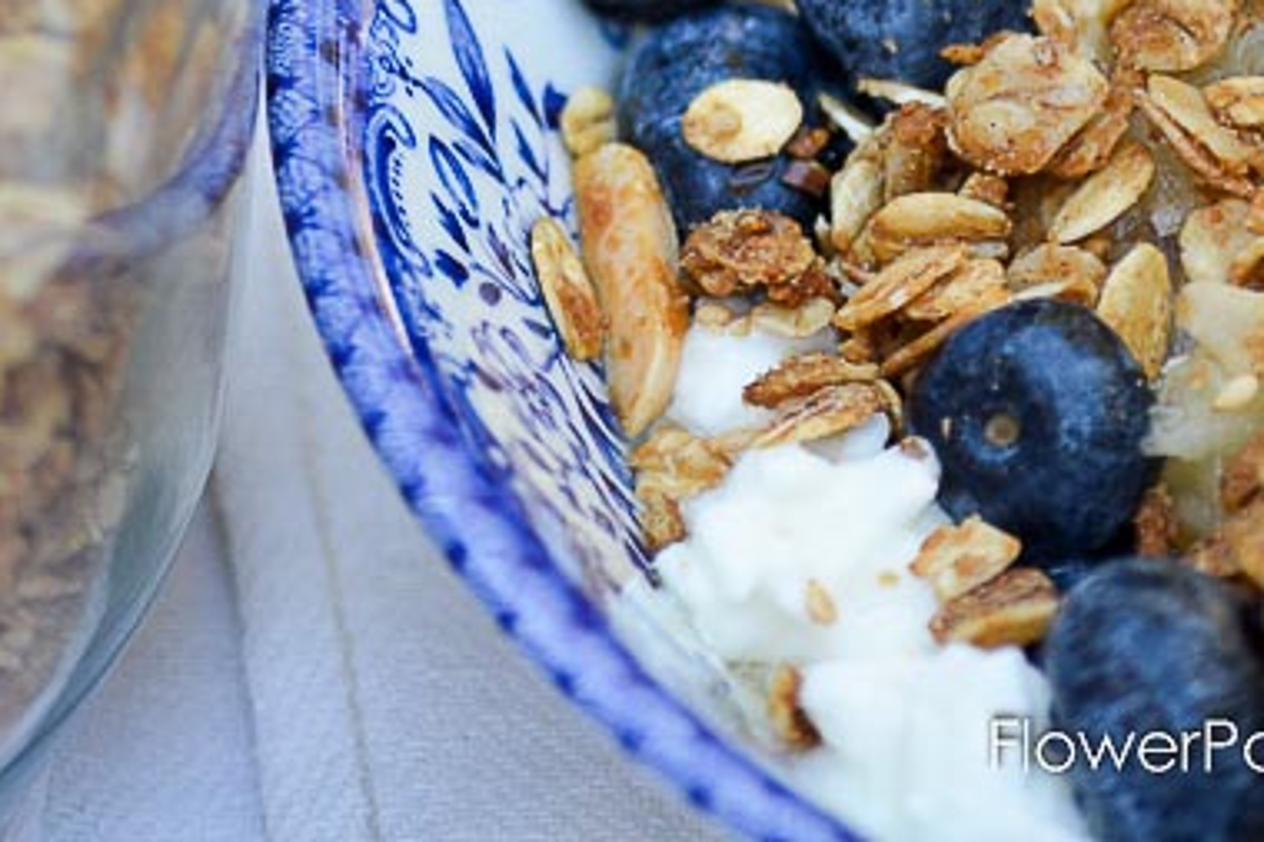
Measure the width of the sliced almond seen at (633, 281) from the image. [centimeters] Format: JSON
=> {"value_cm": 0.4}
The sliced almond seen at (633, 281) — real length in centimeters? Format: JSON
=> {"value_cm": 1.4}
